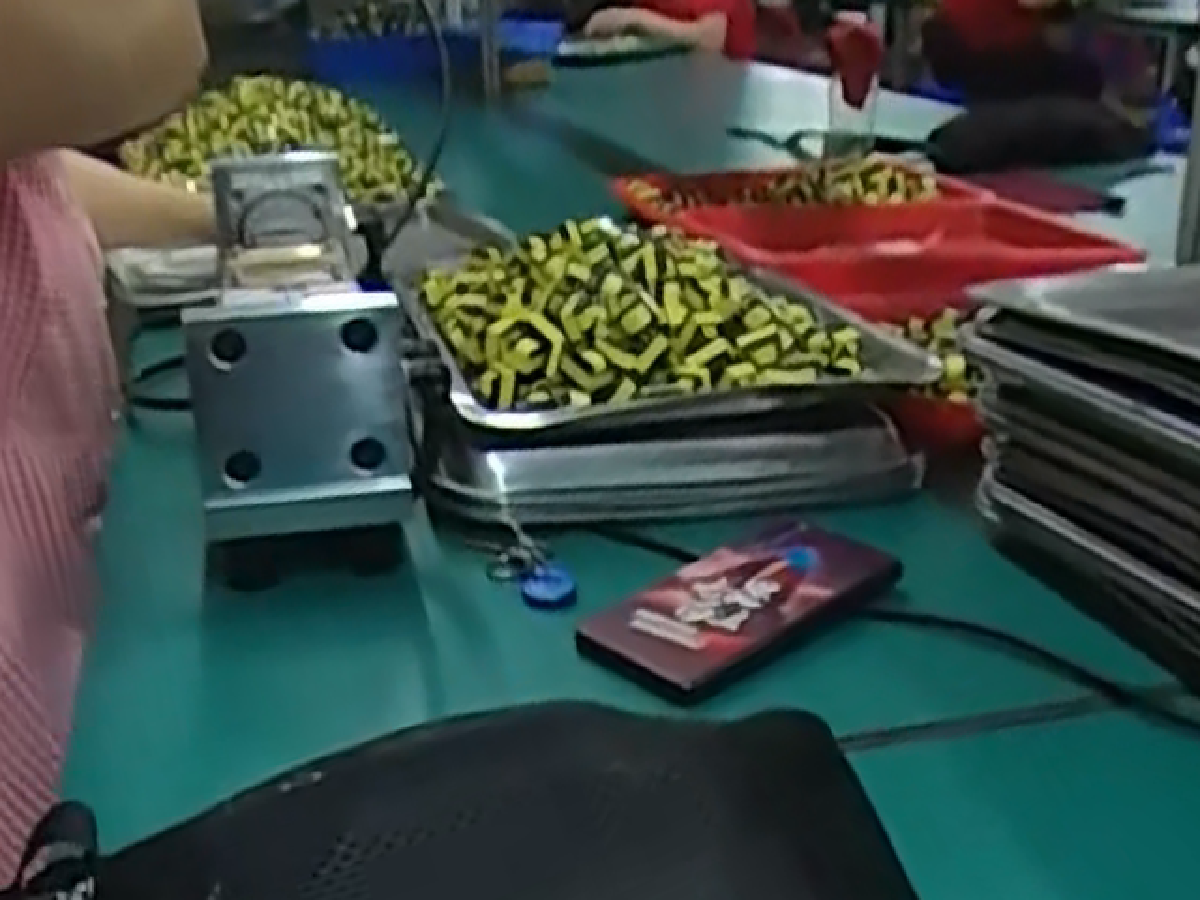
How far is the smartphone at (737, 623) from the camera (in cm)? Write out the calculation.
Edges: (575, 640), (902, 567)
Actual size across the line of sight ≈ 15.2 cm
Size in the image = √((902 - 575)² + (640 - 567)²) = 335 px
Focal length ≈ 1340 px
Distance from the camera = focal length · actual size / size in the image = 1340 · 15.2 / 335 = 60.8 cm
